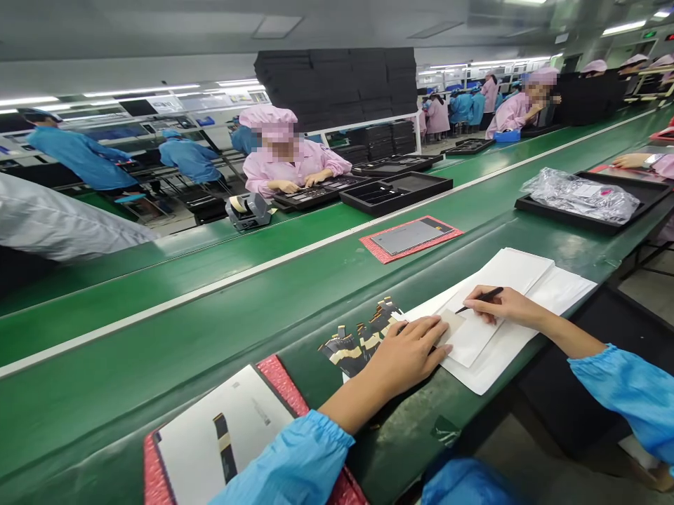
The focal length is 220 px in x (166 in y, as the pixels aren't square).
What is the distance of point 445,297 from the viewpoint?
1.369ft

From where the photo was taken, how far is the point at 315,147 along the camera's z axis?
1.23 metres

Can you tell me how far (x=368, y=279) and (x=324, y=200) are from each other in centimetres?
66.0

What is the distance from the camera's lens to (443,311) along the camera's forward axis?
1.273 ft

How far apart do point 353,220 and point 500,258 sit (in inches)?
24.54

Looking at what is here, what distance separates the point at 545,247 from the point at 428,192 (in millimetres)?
535

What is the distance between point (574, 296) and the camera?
12.89 inches

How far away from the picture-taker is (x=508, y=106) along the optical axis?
1365mm

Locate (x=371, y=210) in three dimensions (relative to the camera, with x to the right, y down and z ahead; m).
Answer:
(0.134, -0.211, 0.819)

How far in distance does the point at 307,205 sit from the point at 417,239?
600 mm

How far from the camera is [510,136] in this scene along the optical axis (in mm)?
1256

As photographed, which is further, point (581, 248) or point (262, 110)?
point (262, 110)

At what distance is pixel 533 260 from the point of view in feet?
1.34

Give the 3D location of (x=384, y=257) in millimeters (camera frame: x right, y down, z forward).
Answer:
(136, 20, 608)

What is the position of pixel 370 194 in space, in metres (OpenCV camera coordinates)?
(0.149, -0.338, 0.949)

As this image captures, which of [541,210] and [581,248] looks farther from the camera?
[541,210]

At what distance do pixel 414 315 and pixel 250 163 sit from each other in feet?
4.24

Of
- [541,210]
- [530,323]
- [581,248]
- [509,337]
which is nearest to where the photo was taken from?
[530,323]

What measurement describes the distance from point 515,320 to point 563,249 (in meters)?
0.36

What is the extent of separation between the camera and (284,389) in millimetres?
392

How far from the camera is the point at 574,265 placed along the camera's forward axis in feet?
1.24

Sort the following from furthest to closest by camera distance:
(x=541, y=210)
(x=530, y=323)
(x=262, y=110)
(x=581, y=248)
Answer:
(x=262, y=110)
(x=541, y=210)
(x=581, y=248)
(x=530, y=323)
